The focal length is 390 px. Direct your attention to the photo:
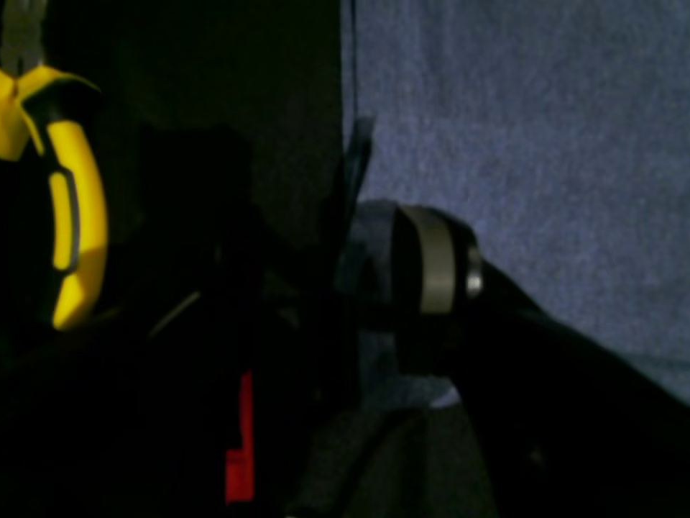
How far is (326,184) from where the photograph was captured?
0.466ft

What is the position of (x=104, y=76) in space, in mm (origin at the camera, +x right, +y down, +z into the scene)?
(-91, -69, 146)

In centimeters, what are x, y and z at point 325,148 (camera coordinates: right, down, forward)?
(-0.7, -4.0, 14.2)

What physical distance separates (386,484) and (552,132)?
136 millimetres

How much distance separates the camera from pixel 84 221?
0.437ft

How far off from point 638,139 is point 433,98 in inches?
2.82

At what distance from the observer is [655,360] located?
0.443 ft

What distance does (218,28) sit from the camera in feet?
0.48

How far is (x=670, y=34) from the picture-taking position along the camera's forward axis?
135 millimetres

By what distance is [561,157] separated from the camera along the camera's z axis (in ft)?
0.45

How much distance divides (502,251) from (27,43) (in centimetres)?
17.8

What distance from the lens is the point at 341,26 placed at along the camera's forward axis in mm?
142

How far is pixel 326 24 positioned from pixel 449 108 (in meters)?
0.05

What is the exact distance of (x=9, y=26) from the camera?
13.1 cm

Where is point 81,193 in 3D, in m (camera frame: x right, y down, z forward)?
(-0.091, -0.023, 0.133)

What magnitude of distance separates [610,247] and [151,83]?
0.578ft

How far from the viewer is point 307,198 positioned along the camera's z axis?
14.2cm

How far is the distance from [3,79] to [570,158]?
0.644 ft
